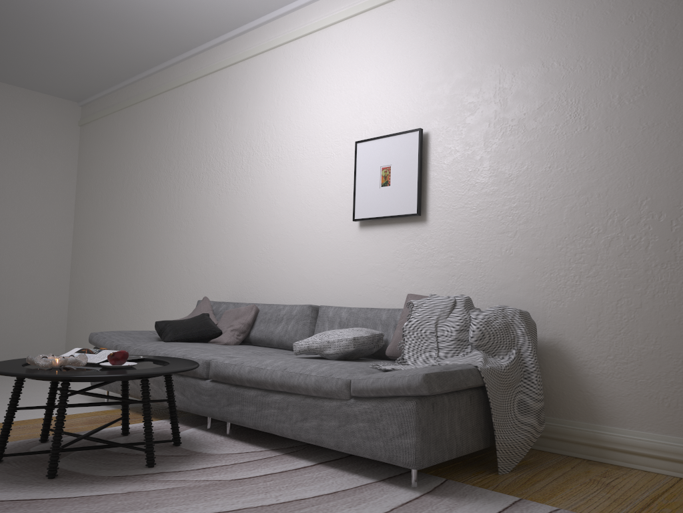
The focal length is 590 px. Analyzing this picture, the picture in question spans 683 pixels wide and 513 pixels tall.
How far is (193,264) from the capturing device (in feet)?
18.4

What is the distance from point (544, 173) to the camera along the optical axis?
334cm

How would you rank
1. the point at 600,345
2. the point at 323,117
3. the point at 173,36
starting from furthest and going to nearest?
1. the point at 173,36
2. the point at 323,117
3. the point at 600,345

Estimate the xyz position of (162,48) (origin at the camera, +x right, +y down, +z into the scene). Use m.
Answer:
(-1.99, -2.05, 5.81)

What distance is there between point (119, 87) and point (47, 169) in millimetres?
1430

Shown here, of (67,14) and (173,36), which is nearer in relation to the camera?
(67,14)

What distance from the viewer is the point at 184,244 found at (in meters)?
5.73

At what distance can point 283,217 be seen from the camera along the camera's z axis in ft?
15.7

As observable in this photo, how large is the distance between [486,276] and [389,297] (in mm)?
749

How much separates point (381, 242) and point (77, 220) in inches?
196

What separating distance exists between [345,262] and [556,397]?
1767mm

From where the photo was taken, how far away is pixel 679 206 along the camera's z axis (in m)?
2.86

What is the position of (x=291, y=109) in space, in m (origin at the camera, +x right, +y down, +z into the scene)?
(-0.61, -1.21, 4.83)

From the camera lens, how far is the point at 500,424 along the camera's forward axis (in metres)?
2.74

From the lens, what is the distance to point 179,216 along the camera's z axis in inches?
230

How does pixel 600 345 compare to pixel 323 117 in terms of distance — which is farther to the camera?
pixel 323 117

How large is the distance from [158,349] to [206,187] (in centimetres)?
216

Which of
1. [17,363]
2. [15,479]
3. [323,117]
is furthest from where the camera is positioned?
[323,117]

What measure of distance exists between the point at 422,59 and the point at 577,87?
3.73 ft

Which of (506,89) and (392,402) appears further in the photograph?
(506,89)

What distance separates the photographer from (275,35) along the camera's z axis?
16.6 ft

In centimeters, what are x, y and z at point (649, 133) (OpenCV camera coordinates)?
(144, -62, 298)

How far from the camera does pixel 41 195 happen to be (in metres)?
7.17
